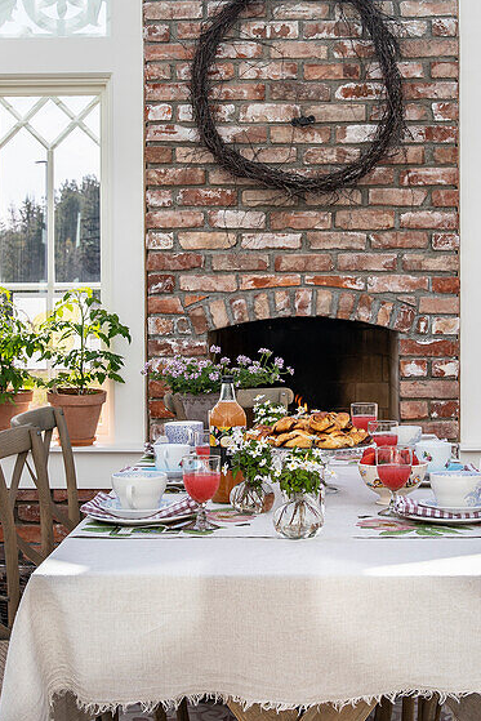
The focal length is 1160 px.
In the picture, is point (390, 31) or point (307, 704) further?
point (390, 31)

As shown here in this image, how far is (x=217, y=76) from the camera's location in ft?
15.5

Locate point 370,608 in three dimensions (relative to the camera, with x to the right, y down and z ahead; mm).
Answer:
(245, 464, 2203)

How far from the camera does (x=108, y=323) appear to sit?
4761 mm

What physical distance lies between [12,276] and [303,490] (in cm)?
280

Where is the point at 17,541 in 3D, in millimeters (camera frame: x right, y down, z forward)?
(-574, 463, 3050)

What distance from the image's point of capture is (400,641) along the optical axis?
7.22 feet

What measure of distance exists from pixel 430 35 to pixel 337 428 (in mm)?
2075

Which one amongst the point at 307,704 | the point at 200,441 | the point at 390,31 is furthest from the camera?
the point at 390,31

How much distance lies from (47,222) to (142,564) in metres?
2.93

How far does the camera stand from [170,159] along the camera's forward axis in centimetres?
476

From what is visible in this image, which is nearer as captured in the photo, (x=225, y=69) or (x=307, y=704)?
(x=307, y=704)

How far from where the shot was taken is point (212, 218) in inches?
188

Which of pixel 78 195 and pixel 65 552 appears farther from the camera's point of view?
pixel 78 195

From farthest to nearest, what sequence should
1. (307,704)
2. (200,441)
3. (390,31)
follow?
(390,31) → (200,441) → (307,704)

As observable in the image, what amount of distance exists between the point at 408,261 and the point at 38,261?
5.16 ft

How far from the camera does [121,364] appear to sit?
477 cm

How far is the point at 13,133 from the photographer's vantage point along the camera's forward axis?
4.94 m

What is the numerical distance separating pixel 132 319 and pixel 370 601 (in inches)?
110

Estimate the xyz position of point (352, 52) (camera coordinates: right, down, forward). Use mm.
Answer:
(459, -1264, 4675)

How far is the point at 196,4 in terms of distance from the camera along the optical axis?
4.71m

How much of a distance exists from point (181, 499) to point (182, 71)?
8.10ft

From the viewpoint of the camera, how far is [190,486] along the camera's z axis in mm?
2620
